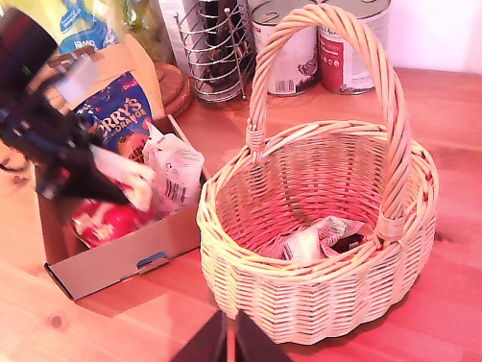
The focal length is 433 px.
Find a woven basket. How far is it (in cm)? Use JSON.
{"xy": [313, 299], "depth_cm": 34.0}
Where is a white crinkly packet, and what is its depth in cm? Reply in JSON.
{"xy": [177, 168], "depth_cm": 49.1}
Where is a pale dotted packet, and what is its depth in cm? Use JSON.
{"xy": [129, 175], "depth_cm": 45.7}
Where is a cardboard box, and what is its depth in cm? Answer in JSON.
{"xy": [126, 261], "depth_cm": 48.8}
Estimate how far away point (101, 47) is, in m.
0.808
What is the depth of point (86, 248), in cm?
54.9
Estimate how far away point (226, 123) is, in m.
0.688
